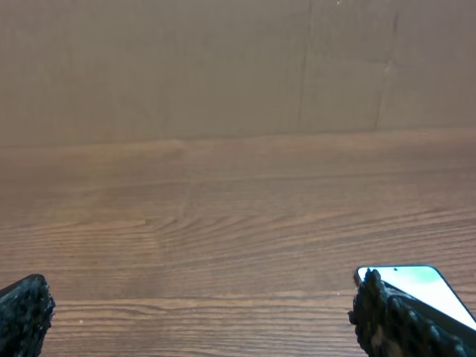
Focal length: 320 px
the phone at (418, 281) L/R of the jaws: right
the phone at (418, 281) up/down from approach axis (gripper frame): 14 centimeters down
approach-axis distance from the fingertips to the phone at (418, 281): 15 centimeters
